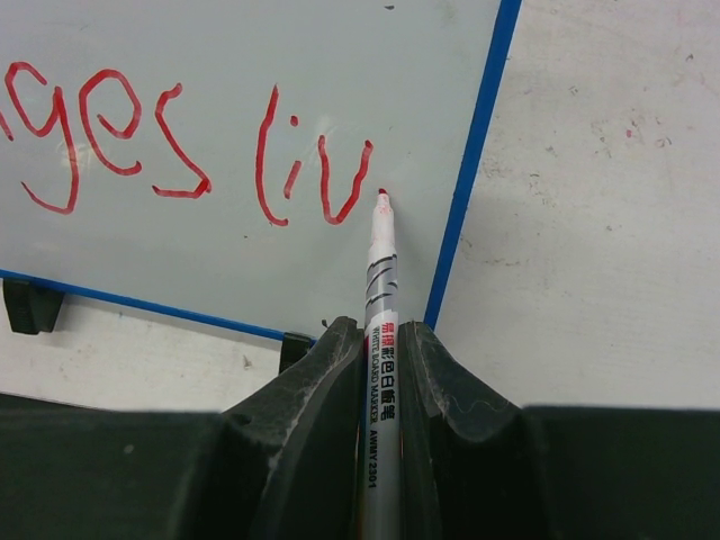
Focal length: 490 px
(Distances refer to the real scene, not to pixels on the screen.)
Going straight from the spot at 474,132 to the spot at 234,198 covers 10 centimeters.
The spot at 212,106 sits 18 centimeters from the camera.
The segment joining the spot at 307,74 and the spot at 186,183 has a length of 7 centimeters.
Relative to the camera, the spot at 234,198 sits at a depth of 21 centimeters.
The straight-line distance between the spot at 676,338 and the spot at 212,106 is 27 centimeters.
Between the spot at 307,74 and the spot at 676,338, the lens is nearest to the spot at 307,74.
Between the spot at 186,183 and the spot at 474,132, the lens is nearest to the spot at 474,132.
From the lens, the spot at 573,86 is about 31 centimeters away.
